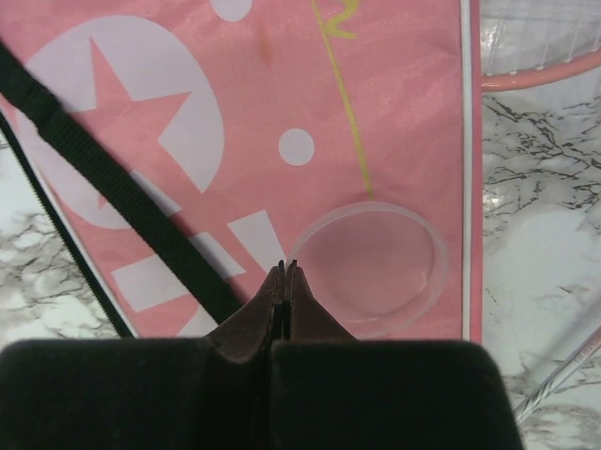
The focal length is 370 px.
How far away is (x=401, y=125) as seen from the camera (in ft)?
0.46

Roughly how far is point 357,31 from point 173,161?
99mm

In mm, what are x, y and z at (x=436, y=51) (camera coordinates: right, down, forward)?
(47, -62, 129)

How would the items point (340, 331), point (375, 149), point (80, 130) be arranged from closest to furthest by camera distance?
point (340, 331)
point (375, 149)
point (80, 130)

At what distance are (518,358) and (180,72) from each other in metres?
0.24

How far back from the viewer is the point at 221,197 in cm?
17.5

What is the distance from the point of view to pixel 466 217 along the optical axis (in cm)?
14.9

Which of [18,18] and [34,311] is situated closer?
[18,18]

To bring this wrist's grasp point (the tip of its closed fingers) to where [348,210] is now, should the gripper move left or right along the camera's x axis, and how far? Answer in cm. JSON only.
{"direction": "right", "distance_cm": 2.6}

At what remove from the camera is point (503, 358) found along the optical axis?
21.8cm

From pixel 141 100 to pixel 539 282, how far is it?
0.22 meters

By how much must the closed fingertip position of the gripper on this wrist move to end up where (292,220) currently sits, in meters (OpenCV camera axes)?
(0.001, -0.022, 0.020)

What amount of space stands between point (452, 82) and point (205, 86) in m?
0.10

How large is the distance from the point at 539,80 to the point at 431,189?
61 mm

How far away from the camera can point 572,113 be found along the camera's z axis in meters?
0.16

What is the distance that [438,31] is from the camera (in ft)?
0.42

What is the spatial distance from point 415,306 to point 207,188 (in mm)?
113

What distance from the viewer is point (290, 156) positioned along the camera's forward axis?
0.16 metres

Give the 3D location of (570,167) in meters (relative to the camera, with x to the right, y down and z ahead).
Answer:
(0.126, -0.028, 0.172)

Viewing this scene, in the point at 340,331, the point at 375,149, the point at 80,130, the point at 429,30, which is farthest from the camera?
the point at 80,130

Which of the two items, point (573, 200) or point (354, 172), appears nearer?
point (354, 172)

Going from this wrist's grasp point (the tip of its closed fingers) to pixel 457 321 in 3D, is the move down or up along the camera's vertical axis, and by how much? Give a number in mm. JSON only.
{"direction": "down", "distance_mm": 24}

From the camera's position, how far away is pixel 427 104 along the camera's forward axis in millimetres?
137

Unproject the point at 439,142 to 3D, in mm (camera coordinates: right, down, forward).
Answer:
(52, -33, 141)

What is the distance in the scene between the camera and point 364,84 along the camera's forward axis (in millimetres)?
140

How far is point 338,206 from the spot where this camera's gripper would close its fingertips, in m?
0.04

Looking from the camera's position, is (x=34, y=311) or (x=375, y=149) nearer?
(x=375, y=149)
